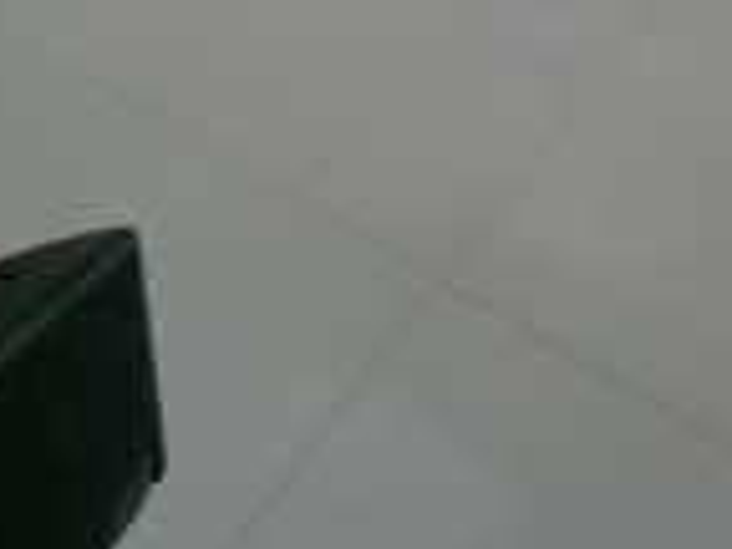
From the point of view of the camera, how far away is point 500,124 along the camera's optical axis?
0.768 ft

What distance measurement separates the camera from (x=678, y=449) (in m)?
0.190

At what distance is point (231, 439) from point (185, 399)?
0.046 ft

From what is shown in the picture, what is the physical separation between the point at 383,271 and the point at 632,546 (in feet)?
0.244

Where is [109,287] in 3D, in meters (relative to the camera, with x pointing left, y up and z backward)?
(0.019, -0.001, -0.089)

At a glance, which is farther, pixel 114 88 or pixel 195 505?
pixel 114 88

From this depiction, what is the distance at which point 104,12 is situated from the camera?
0.287m

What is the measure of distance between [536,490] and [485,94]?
89 millimetres

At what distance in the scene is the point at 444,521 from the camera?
0.198 meters

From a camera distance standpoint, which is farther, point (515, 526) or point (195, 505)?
point (195, 505)

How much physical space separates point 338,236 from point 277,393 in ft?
0.115

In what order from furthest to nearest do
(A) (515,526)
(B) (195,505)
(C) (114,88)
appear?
(C) (114,88) → (B) (195,505) → (A) (515,526)

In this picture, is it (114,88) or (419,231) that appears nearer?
(419,231)

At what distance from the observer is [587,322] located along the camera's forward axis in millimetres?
207

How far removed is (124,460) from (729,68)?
0.171 meters

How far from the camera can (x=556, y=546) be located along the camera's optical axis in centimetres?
18.9

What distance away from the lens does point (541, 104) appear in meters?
0.233

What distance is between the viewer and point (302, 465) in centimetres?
21.2

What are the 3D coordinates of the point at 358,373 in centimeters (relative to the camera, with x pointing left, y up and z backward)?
(0.0, -1.9, -21.7)

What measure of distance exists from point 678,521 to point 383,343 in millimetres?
66

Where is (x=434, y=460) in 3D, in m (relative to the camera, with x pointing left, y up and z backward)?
(-0.013, -0.033, -0.204)

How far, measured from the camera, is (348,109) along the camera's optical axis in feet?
0.817

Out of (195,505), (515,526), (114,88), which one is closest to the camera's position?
(515,526)
